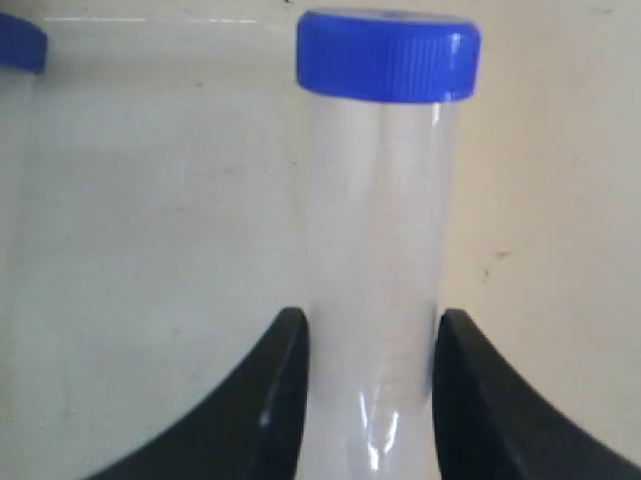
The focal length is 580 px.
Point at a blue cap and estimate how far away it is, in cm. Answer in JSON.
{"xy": [373, 56], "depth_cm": 9.1}
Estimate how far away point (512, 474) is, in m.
0.066
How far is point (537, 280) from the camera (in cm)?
26.0
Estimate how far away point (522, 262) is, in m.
0.256
